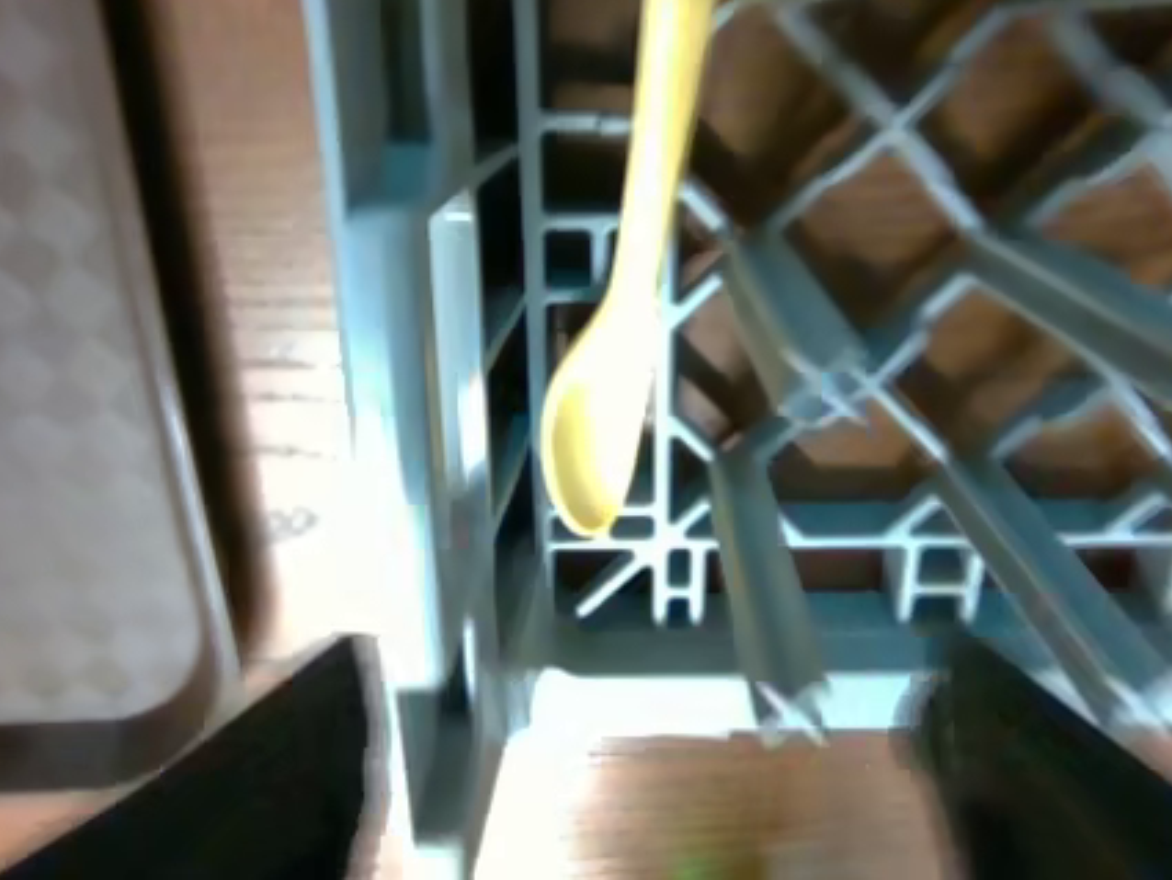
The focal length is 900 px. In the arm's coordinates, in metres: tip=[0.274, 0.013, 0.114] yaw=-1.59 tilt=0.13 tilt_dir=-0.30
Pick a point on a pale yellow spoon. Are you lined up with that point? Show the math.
Pale yellow spoon: at (599, 387)
Spot straight below the gripper: (622, 407)
Gap right in the picture ≈ -0.005 m
Gap up in the picture ≈ 0.005 m
Picture right, in the arm's axes = (cos(yaw), sin(yaw)) = (cos(-1.59), sin(-1.59)) = (-0.019, -1.000)
Picture up, in the arm's axes = (-sin(yaw), cos(yaw)) = (1.000, -0.019)
Move = gap right * picture right + gap up * picture up = -0.005 * (-0.019, -1.000) + 0.005 * (1.000, -0.019) = (0.005, 0.005) m
New position = tip + move = (0.274, 0.013) + (0.005, 0.005) = (0.279, 0.018) m
Distance to move = sqrt(0.005^2 + 0.005^2) = 0.007 m
Lined up (within 0.02 m)? 0.007 < 0.02, so yes
